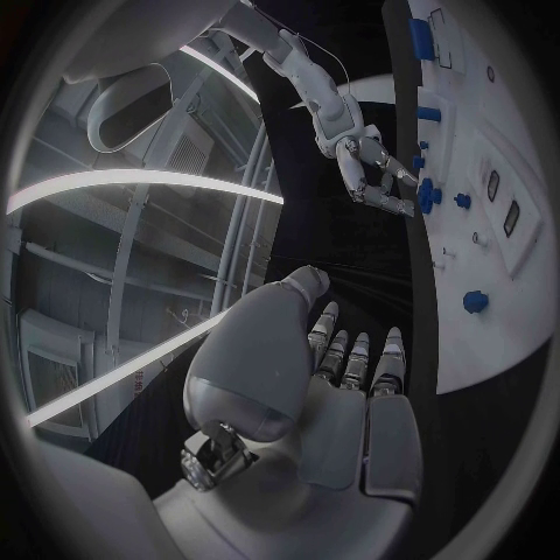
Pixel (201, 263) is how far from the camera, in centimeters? Roughly 204.9 cm
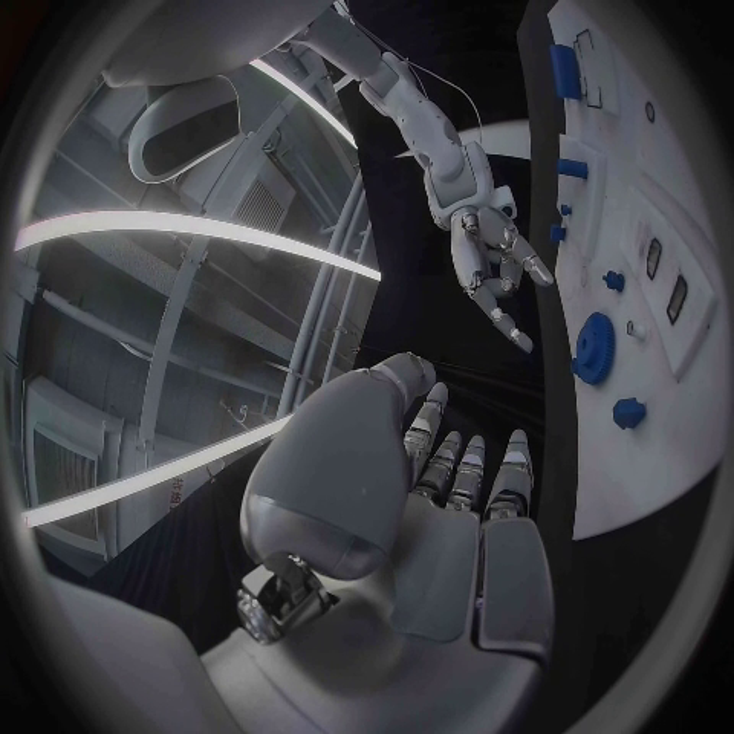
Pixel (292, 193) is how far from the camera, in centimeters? Roughly 233.3 cm
